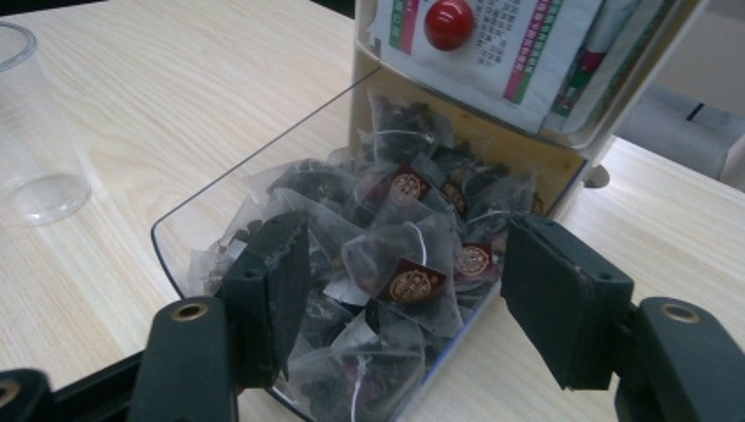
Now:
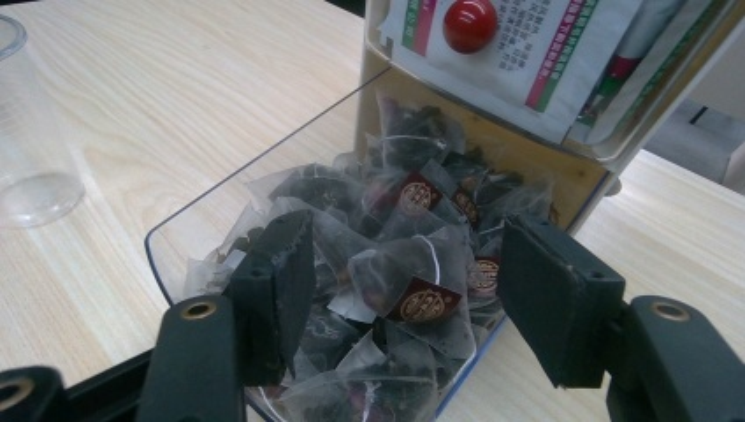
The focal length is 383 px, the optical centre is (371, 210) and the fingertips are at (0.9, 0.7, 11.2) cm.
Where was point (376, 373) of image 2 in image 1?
[368, 349]
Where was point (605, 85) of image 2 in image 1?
[576, 77]
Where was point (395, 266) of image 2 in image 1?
[385, 250]
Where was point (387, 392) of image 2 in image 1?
[378, 366]
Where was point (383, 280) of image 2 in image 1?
[374, 263]
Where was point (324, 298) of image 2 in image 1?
[319, 283]
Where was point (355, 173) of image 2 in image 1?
[349, 167]
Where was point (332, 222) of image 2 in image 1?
[327, 213]
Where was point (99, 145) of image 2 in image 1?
[104, 147]
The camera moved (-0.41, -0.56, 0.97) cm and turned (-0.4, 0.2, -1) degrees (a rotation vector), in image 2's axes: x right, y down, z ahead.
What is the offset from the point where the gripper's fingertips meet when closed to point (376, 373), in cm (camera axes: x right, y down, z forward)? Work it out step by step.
Match in image 1: (368, 349)
Lens distortion: small
Without the rotation = (368, 349) rotated by (0.4, -0.2, 1) degrees = (364, 346)
Disparity in y = 346 - 373 = -27 px
Pixels from centre = 346 - 210 = 136 px
Depth = (focal length · move down - pixels from centre · move ahead) / disparity = (383 · (-0.56) - 136 · 0.97) / (-27) = (-214.48 - 131.92) / (-27) = -346.4 / (-27) = 12.8 cm
Right of the camera = (x - centre x) · depth / focal length = (376 - 371) · 12.8 / 383 = 0.2 cm
Down from the camera = (y - centre y) · depth / focal length = (373 - 210) · 12.8 / 383 = 5.4 cm
Offset = (right, down, depth) - fingertips = (0.2, 5.4, 12.8) - (0.9, 0.7, 11.2) = (-0.7, 4.7, 1.6) cm
Would the fingertips close on that exact spot? no
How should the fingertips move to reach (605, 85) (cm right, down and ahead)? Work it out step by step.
Match in image 1: (576, 77)
Lens distortion: small
Without the rotation = (576, 77) rotated by (0.4, -0.2, 1) degrees = (577, 78)
Disparity in x = 577 - 605 = -28 px
Pixels from centre = 577 - 371 = 206 px
Depth = (focal length · move right - pixels from centre · move ahead) / disparity = (383 · (-0.41) - 206 · 0.97) / (-28) = (-157.03 - 199.82) / (-28) = -356.85 / (-28) = 12.7 cm
Right of the camera = (x - centre x) · depth / focal length = (605 - 371) · 12.7 / 383 = 7.8 cm
Down from the camera = (y - centre y) · depth / focal length = (85 - 210) · 12.7 / 383 = -4.1 cm
Offset = (right, down, depth) - fingertips = (7.8, -4.1, 12.7) - (0.9, 0.7, 11.2) = (6.9, -4.8, 1.5) cm
Would the fingertips close on that exact spot? no
